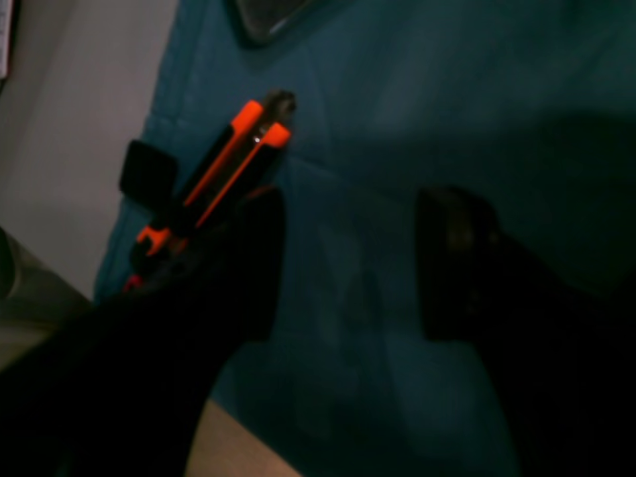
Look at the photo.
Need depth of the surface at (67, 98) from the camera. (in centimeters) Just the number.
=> 34.6
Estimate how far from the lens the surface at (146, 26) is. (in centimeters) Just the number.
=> 29.0
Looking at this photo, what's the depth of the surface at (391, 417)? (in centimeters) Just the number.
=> 18.4
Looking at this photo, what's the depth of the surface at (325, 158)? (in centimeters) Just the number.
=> 20.7
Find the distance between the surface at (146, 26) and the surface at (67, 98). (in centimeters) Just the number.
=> 11.3
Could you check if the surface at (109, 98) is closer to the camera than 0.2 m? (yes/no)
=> No.
